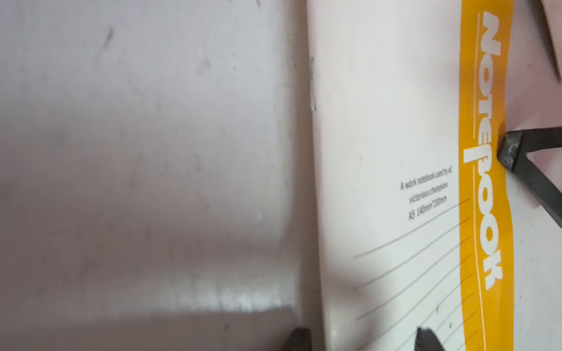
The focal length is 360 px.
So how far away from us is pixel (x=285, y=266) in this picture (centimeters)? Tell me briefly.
From the viewpoint of this photo, pixel (x=285, y=266) is 9.7 centimeters away.

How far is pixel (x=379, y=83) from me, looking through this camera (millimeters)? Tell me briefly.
Seen from the camera, pixel (x=379, y=83) lies at a depth of 107 millimeters.

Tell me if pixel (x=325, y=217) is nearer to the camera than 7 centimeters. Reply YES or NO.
NO.

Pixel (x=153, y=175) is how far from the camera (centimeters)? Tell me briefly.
The distance from the camera to pixel (x=153, y=175) is 7.7 centimeters.

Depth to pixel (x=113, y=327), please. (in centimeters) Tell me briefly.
Seen from the camera, pixel (x=113, y=327) lies at a depth of 7.7 centimeters.

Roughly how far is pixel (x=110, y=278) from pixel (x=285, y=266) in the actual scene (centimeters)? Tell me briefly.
In the real scene, pixel (x=110, y=278) and pixel (x=285, y=266) are separated by 3.9 centimeters, point to point.

